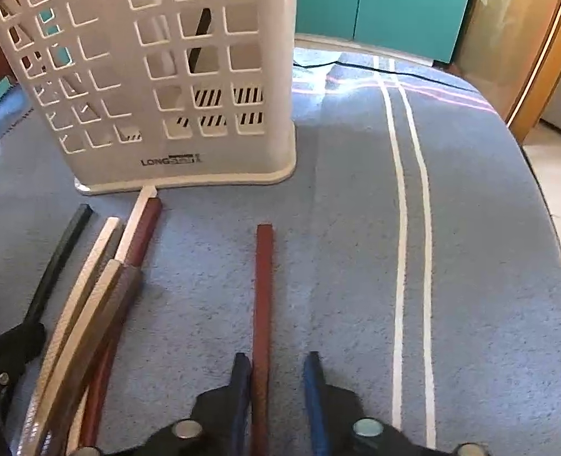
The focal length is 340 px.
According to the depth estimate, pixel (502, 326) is 11.9 cm from the camera.
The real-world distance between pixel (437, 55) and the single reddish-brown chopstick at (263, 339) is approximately 148.9 cm.
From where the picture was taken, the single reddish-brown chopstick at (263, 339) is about 12.4 cm away.
